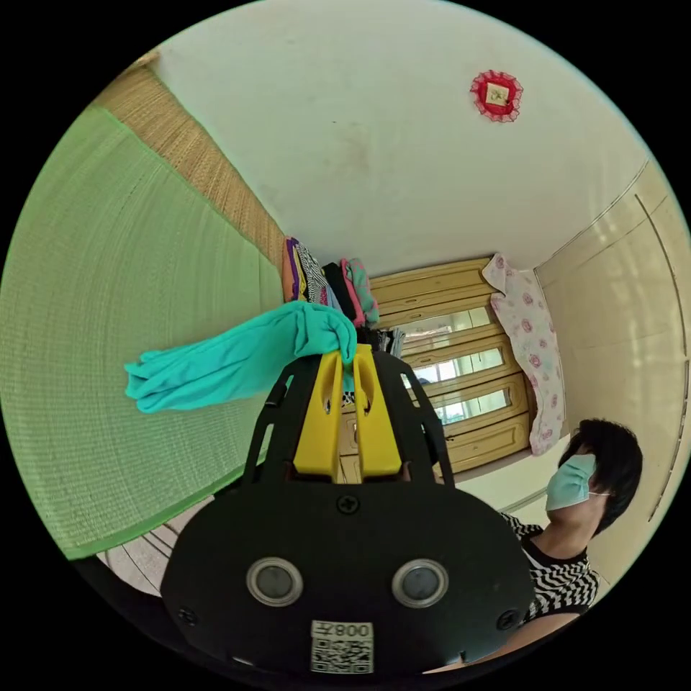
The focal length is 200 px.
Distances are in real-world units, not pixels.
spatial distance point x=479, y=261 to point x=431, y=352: 1.1 m
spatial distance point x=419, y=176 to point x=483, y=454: 2.2 m
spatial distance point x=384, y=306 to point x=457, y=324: 0.7 m
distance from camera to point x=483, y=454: 1.5 m
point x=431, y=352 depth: 1.7 m
